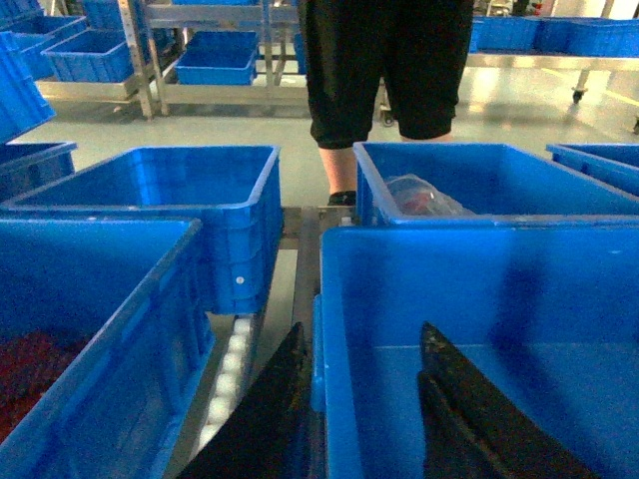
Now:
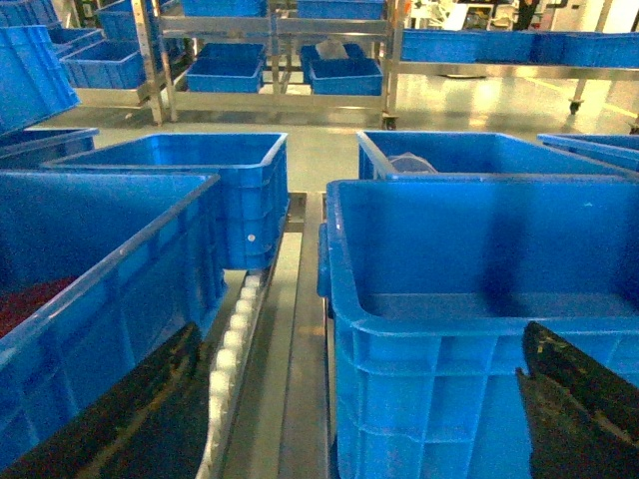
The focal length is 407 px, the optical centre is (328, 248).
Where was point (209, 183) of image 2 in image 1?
[189, 234]
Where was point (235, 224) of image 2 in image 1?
[221, 266]
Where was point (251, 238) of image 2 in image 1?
[239, 280]
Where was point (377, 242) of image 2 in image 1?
[378, 294]
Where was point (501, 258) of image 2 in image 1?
[515, 309]
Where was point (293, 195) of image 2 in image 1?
[287, 209]
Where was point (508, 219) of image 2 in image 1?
[524, 267]
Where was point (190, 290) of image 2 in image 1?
[168, 365]
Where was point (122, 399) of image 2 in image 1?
on the gripper
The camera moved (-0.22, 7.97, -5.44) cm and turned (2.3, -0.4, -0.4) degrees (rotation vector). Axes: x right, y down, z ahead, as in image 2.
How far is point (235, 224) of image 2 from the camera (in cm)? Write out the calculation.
Same point in image 1: (221, 266)
Lens distortion: small
With the camera's turn undone = (221, 266) rotated by (-2.3, 0.4, 0.4) degrees = (224, 282)
Disparity in y = 282 − 224 = 58 px
Pixels from centre = 282 − 248 = 34 px
Depth = (focal length × move down − pixels from centre × move ahead) ÷ disparity = (407 × 7.97 − 34 × (-5.44)) ÷ 58 = (3243.79 − (-184.96)) ÷ 58 = 3428.75 ÷ 58 = 59.1 cm
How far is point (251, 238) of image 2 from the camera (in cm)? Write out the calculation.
Same point in image 1: (239, 280)
Lens distortion: small
With the camera's turn undone = (239, 280) rotated by (-2.3, 0.4, 0.4) degrees = (241, 296)
Disparity in y = 296 − 238 = 58 px
Pixels from centre = 296 − 248 = 48 px
Depth = (focal length × move down − pixels from centre × move ahead) ÷ disparity = (407 × 7.97 − 48 × (-5.44)) ÷ 58 = (3243.79 − (-261.12)) ÷ 58 = 3504.91 ÷ 58 = 60.4 cm
